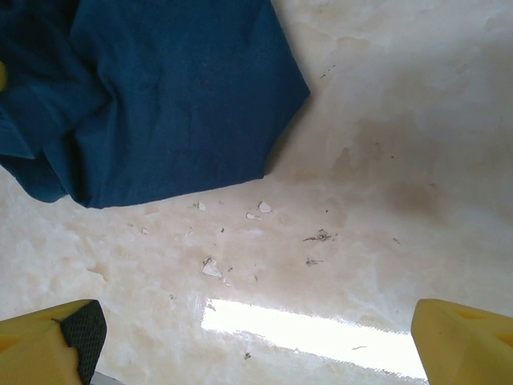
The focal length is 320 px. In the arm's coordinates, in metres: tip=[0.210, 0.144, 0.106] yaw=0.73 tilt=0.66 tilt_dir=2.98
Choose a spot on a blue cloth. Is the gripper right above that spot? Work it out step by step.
Blue cloth: at (136, 102)
Going straight down, the gripper lands at: (331, 264)
Gap right in the picture ≈ -0.128 m
Gap up in the picture ≈ 0.106 m
Picture right, in the arm's axes = (cos(yaw), sin(yaw)) = (cos(0.73), sin(0.73)) = (0.745, 0.667)
Picture up, in the arm's axes = (-sin(yaw), cos(yaw)) = (-0.667, 0.745)
Move = gap right × picture right + gap up × picture up = -0.128 × (0.745, 0.667) + 0.106 × (-0.667, 0.745) = (-0.166, -0.006) m
Goal = tip + move = (0.210, 0.144) + (-0.166, -0.006) = (0.044, 0.138) m
Length of the move = √((-0.166)² + (-0.006)²) = 0.166 m
Lined up (within 0.02 m)? 0.166 ≥ 0.02, so no
